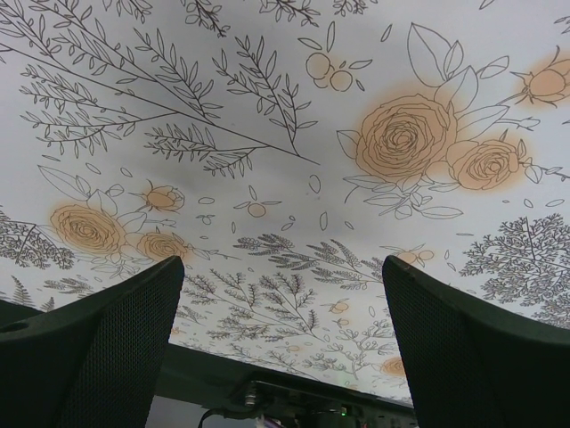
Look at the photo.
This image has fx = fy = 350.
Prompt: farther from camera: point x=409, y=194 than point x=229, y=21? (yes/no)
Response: yes

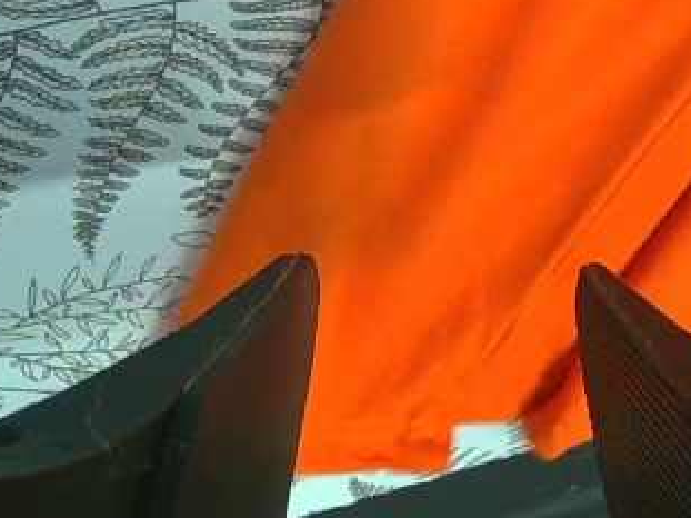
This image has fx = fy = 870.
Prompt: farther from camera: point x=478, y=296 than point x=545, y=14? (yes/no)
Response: yes

